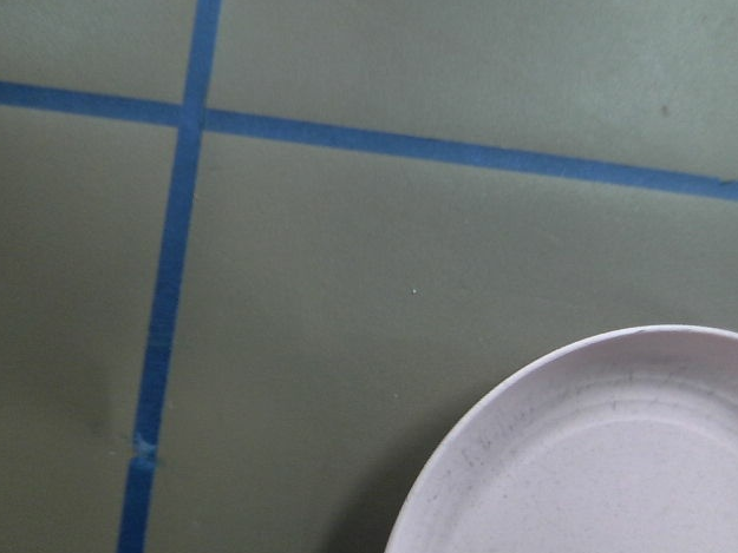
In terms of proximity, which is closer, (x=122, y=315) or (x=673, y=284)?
(x=122, y=315)

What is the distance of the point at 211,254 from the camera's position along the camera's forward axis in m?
0.222

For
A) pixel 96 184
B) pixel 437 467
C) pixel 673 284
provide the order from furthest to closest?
pixel 673 284, pixel 96 184, pixel 437 467

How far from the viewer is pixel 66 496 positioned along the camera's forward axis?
0.679ft

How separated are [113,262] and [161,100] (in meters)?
0.069

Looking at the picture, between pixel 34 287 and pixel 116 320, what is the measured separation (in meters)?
0.034

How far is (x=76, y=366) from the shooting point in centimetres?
21.2

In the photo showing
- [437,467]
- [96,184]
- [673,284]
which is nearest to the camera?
[437,467]

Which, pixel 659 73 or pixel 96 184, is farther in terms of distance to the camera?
pixel 659 73

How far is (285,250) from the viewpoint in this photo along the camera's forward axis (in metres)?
0.225

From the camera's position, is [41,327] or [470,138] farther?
[470,138]

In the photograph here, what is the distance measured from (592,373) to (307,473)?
4.68 inches

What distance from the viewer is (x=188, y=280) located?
8.66 inches

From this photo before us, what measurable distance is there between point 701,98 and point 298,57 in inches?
7.28

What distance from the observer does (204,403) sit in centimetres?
21.6

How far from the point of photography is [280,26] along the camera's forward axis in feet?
0.770

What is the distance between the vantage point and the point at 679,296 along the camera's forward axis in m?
0.242

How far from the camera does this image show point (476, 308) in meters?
0.232

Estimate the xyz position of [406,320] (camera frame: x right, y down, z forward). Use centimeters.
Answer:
(1.6, 1.8, 22.8)

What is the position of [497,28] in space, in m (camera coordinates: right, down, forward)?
(0.057, -0.110, 0.246)

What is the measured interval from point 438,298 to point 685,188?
0.125m

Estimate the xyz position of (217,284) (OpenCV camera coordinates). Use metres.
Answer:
(-0.061, 0.003, 0.221)

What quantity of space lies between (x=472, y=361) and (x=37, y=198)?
187 mm
